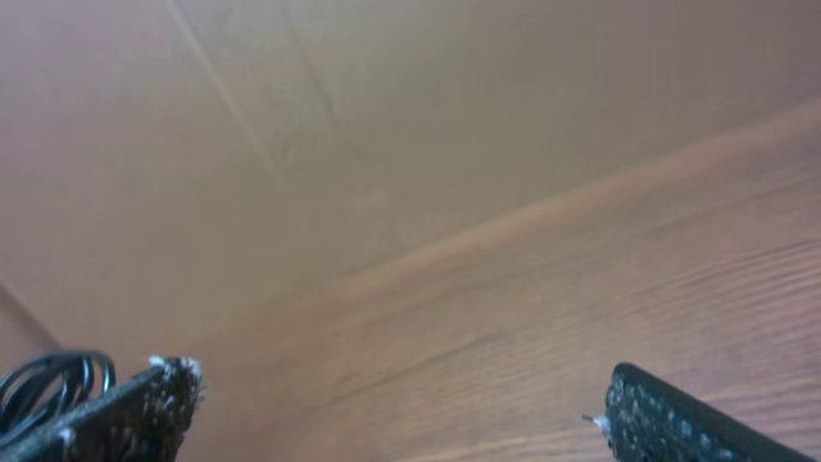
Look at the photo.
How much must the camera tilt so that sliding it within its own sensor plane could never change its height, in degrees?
69

